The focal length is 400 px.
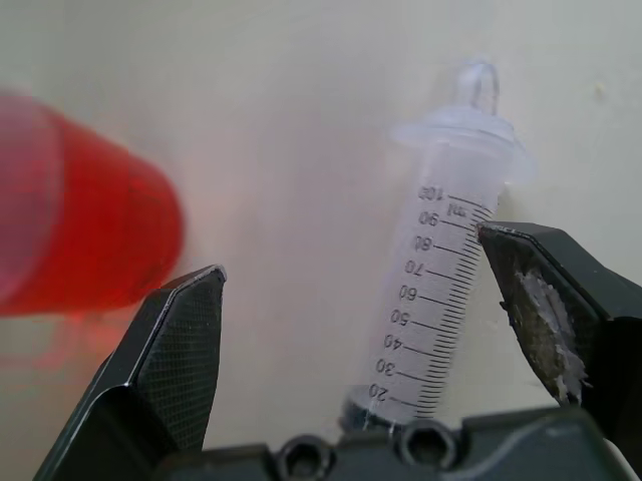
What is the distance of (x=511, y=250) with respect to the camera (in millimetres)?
84

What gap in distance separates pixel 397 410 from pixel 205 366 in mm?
62

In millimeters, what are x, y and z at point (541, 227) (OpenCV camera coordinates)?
(47, -3, 82)

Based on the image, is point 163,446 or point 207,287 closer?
point 163,446

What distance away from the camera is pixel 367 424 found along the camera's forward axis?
11.6 cm

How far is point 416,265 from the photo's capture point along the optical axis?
12.0 centimetres

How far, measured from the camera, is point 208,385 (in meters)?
0.082

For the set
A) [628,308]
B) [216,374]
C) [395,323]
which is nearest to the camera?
[628,308]

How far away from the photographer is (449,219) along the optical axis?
0.118m

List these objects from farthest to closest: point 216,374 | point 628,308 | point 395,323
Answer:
point 395,323
point 216,374
point 628,308

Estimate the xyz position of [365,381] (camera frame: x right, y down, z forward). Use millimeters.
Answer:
(15, 43, 120)

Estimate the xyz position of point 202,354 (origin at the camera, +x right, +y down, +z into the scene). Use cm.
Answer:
(-2.3, 2.4, 8.2)

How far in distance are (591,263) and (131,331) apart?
0.267ft

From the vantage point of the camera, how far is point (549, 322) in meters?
0.071

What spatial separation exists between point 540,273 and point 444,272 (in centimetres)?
4.6

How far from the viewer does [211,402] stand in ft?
0.269

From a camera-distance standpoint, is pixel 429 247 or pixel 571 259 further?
pixel 429 247

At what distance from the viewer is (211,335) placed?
3.49 inches

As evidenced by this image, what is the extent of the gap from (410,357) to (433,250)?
1.28 inches

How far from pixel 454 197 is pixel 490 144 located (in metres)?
0.019

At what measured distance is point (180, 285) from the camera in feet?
0.266

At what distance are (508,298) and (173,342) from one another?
0.232ft

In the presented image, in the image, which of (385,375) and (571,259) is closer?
(571,259)
